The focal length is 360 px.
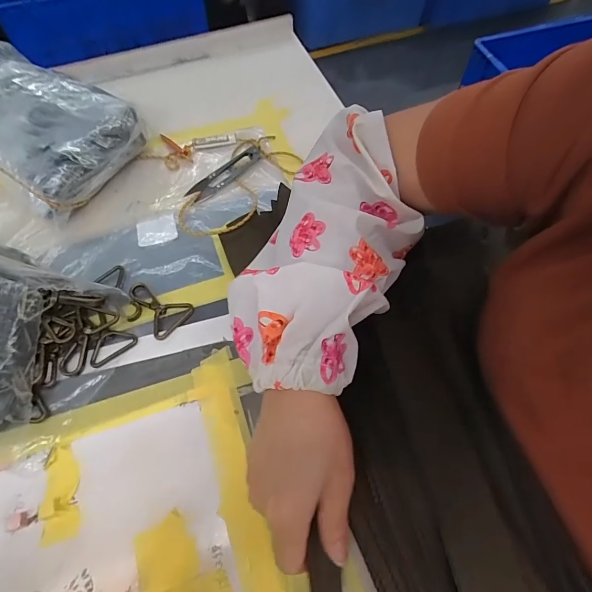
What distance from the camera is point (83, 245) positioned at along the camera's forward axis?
377mm

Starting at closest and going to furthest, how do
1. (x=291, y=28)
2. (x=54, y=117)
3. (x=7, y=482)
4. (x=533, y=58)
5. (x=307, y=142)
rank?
(x=7, y=482), (x=54, y=117), (x=307, y=142), (x=291, y=28), (x=533, y=58)

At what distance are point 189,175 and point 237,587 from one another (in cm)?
40.0

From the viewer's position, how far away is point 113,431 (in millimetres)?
287

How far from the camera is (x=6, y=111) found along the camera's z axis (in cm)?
37.3

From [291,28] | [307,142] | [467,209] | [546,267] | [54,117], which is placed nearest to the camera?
[546,267]

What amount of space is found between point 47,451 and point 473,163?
36.9 centimetres

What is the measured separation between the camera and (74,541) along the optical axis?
0.255 m

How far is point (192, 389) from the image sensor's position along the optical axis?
301 millimetres

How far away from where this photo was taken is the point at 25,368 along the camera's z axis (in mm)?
304

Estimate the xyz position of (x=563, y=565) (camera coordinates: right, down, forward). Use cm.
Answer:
(15.5, 15.6, 20.9)

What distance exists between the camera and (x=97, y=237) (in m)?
0.385

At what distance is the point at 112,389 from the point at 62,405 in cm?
4.1

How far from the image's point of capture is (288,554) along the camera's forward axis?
204 millimetres

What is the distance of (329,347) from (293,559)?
4.79 inches

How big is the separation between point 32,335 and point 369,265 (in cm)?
29.2

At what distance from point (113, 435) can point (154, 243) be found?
0.614 feet

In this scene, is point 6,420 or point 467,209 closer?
point 467,209

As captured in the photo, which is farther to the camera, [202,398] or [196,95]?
[196,95]

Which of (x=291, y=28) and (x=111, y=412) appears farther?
(x=291, y=28)

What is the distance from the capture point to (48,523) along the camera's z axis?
10.20 inches

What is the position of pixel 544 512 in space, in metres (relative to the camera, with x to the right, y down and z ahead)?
(0.154, 0.134, 0.224)

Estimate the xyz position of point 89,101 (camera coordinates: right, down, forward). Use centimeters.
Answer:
(-22.8, -21.5, 40.0)
